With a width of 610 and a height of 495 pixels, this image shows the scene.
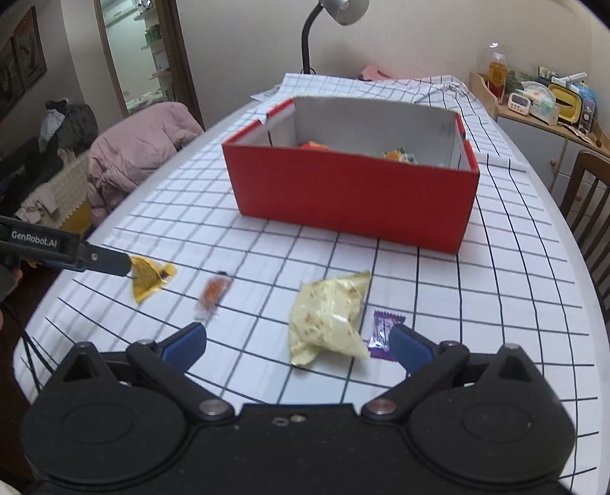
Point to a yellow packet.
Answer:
(151, 280)

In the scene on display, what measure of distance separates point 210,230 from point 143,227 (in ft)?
0.420

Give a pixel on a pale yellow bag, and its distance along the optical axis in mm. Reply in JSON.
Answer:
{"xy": [329, 318], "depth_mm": 214}

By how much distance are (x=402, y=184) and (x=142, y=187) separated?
48.1 centimetres

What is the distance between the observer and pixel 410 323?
0.785 feet

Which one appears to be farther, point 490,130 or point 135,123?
point 135,123

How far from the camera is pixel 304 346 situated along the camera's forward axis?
21.6cm

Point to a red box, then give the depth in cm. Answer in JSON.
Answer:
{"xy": [354, 198], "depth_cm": 28.7}

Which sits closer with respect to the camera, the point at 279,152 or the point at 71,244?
the point at 71,244

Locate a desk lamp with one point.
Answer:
[347,10]

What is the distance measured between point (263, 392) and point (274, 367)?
25mm

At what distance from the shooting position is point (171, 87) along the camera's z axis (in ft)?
8.217

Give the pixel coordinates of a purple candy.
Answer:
[383, 335]

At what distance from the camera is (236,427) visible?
5.0cm

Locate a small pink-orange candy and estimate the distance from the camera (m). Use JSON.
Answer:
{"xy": [214, 293], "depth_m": 0.277}

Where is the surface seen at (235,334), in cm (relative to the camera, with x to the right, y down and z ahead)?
(-5.9, 7.0, 25.2)

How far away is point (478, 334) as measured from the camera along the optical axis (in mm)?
218

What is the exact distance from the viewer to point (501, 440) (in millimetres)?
37

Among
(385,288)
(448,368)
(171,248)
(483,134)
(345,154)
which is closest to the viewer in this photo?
(448,368)

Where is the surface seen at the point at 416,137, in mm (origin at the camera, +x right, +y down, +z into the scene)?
(187, -195, 397)

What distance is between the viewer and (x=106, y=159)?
91.1cm

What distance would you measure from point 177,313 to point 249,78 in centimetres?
119.2

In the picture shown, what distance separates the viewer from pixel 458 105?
653mm
